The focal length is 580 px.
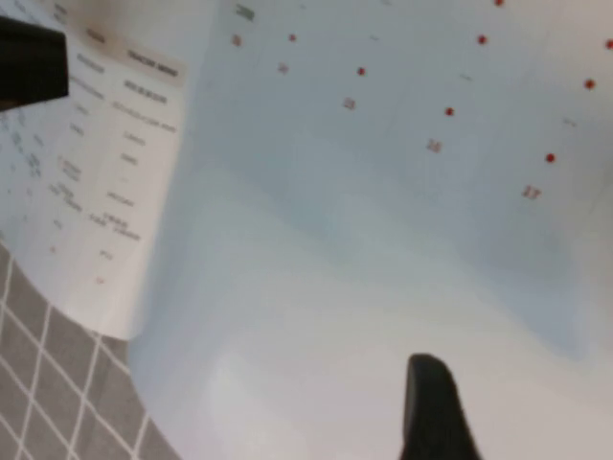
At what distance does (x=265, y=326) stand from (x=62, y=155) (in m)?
0.12

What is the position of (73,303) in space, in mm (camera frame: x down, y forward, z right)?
(28, 268, -106)

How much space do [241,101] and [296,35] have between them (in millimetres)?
31

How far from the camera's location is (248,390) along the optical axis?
8.62 inches

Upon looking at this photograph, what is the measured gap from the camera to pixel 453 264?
165mm

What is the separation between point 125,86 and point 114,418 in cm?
18.3

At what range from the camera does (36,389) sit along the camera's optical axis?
368 millimetres

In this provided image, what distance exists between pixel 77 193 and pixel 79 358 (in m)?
0.12

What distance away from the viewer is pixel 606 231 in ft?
0.47

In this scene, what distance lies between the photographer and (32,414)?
1.230ft

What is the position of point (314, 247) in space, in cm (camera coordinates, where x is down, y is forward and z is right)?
(0.2, 19.2, 0.3)

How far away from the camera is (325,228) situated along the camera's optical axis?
18.9 cm

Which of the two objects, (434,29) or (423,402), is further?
(434,29)

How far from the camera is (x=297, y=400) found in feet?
0.67

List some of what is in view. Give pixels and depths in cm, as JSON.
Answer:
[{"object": "tiled counter", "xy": [56, 383], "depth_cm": 35.2}, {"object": "blank page", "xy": [383, 241], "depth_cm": 17.7}]

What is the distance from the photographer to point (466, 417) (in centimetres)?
17.0

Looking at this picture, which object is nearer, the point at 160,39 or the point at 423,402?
the point at 423,402
